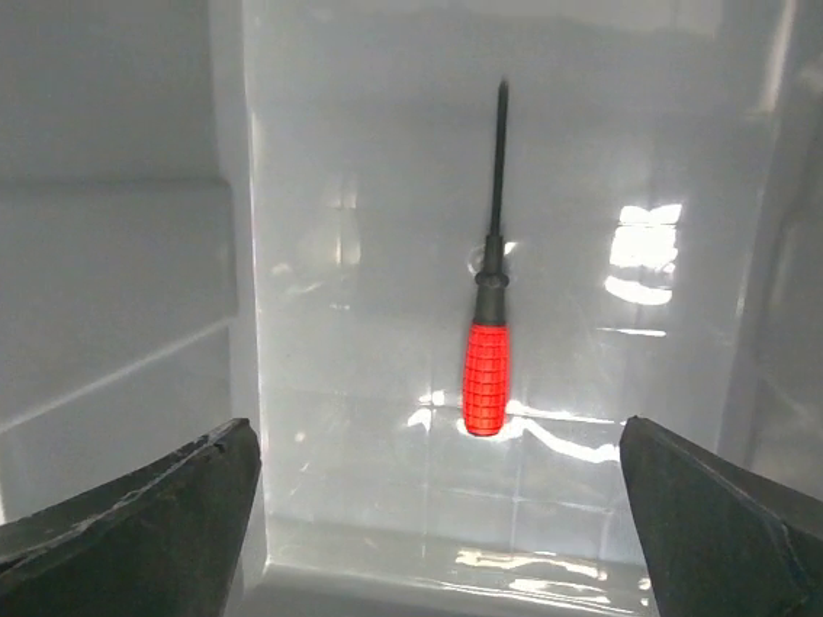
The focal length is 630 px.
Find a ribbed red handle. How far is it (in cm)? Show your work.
Location: (485, 373)
Opposite edges: (482, 435), (490, 326)
Size in the image = sqrt((490 - 482)^2 + (435 - 326)^2) = 109 px
Actual size: about 5.5 cm
Depth = focal length * actual size / size in the image = 630 * 5.5 / 109 = 31.8 cm
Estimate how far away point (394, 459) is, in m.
0.348
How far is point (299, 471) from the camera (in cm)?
36.1
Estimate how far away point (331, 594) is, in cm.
37.1
